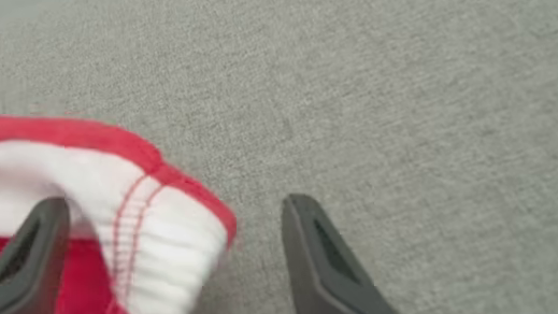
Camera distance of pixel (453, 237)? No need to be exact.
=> 12 centimetres
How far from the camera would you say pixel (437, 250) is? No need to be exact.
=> 12 centimetres
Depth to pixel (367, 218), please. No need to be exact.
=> 13 centimetres
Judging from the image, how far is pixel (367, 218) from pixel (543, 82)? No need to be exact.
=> 6 centimetres
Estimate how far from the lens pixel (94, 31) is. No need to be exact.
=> 24 centimetres
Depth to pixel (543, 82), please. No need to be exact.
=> 15 centimetres
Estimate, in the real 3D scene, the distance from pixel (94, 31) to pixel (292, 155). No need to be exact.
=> 14 centimetres
